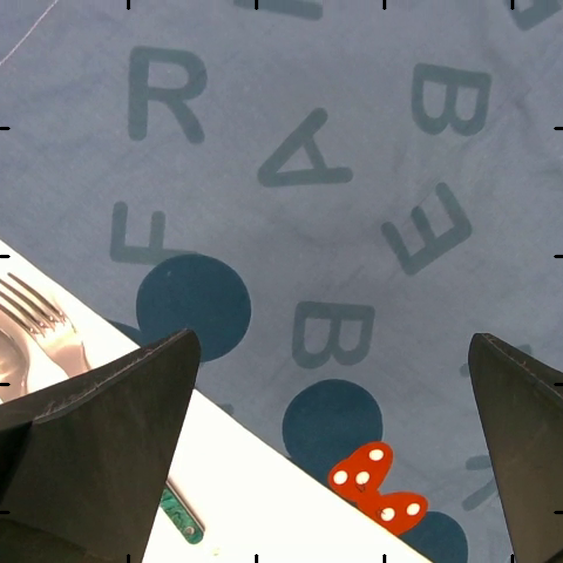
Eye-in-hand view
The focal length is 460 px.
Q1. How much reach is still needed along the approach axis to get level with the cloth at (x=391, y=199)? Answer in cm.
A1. 16.0 centimetres

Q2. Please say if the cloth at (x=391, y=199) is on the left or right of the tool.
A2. right

